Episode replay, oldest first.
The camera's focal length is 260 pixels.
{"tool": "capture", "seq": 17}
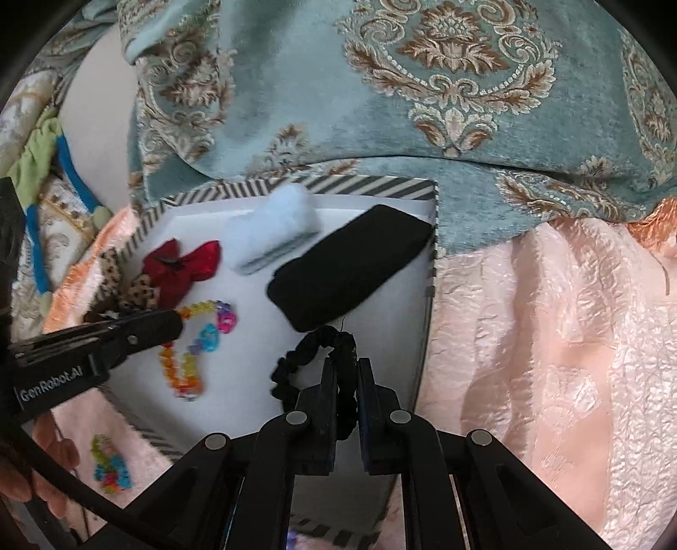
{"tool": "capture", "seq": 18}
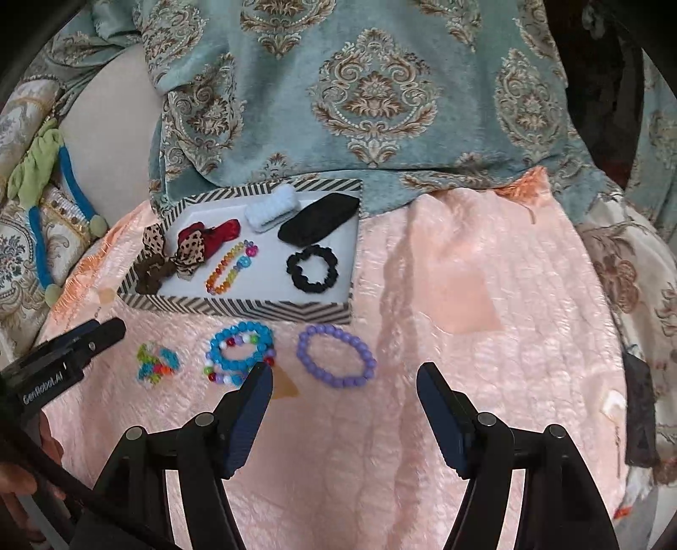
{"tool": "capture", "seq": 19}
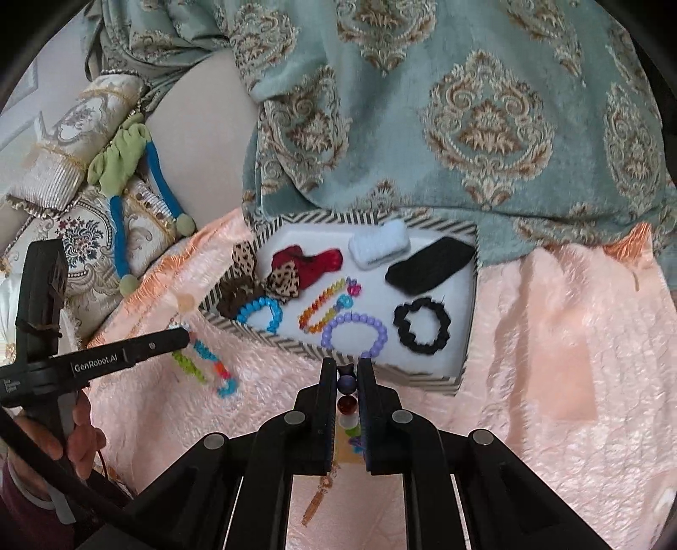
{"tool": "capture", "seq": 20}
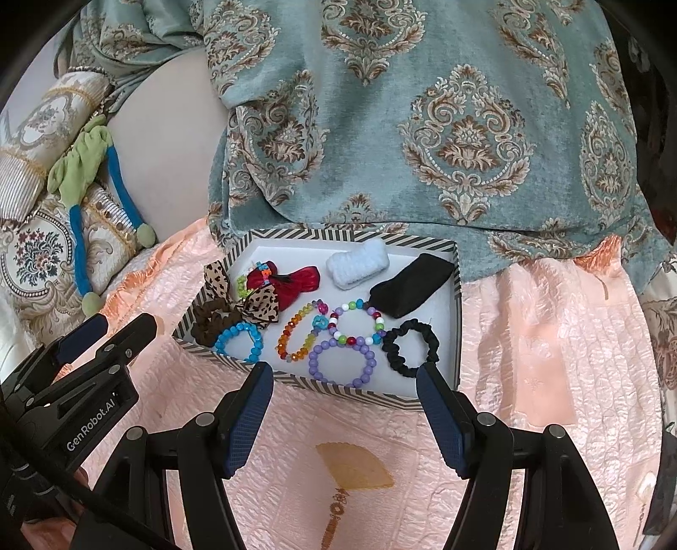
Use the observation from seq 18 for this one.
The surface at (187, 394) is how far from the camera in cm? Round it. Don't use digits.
Twenty-one centimetres.
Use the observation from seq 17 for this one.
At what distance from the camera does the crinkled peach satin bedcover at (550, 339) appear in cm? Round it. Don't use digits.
Twelve centimetres.
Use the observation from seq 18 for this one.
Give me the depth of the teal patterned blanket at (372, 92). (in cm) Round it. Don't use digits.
Thirty-three centimetres.
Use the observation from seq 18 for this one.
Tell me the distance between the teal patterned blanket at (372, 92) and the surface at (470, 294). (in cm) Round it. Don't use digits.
Thirty-five centimetres.
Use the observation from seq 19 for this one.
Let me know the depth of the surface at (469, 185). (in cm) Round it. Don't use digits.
Thirty-three centimetres.
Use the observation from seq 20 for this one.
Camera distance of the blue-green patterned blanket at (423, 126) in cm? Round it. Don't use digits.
Thirty-one centimetres.
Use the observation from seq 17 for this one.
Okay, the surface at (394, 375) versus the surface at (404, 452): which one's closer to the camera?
The surface at (404, 452).
